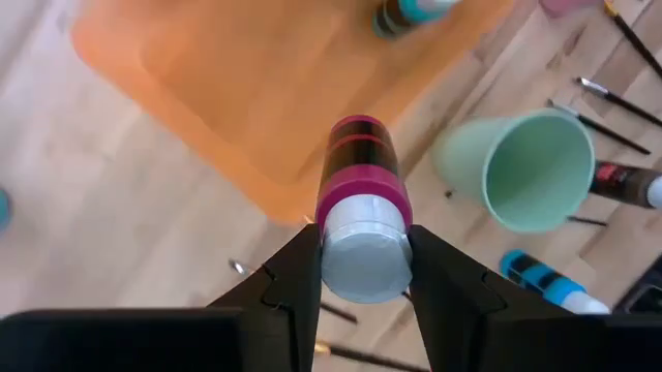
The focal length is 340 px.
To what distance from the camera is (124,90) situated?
219 millimetres

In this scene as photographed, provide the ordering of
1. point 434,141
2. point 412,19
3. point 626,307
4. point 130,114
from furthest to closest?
1. point 626,307
2. point 434,141
3. point 130,114
4. point 412,19

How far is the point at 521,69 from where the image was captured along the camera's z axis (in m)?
0.313

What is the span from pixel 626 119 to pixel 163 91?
44.8cm

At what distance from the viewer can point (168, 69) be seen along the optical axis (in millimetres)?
265

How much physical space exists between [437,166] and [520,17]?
15.5 cm

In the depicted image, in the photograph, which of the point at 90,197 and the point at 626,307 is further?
the point at 626,307

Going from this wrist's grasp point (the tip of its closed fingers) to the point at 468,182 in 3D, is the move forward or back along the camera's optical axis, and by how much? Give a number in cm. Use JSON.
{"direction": "forward", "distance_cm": 13.8}

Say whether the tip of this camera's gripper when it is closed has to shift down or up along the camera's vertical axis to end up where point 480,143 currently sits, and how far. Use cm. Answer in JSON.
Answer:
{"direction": "up", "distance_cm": 5.1}

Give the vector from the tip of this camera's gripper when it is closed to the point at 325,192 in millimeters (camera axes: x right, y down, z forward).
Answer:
(-13, -18, 1)

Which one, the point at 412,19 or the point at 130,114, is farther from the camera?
the point at 130,114

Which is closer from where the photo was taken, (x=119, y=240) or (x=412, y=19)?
(x=412, y=19)

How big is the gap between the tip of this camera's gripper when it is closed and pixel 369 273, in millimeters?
16

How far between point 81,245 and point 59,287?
45mm

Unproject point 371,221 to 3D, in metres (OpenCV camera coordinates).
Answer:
(0.011, 0.009, 0.092)

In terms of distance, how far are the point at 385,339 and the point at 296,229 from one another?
6.26 inches

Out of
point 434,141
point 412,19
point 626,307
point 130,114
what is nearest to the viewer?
point 412,19

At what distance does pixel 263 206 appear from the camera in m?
0.253

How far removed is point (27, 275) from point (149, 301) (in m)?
0.100

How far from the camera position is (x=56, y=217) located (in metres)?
0.278

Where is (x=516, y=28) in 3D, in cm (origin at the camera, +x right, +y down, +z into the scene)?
(16.8, -14.7, 30.4)

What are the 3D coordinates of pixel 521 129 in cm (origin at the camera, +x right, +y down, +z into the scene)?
(14.0, -4.4, 24.8)

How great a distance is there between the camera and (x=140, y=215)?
28.9 centimetres

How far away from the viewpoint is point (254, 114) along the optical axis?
284mm

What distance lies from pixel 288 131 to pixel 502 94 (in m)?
0.205

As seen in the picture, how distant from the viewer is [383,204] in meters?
0.103

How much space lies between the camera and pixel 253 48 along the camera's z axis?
0.272 meters
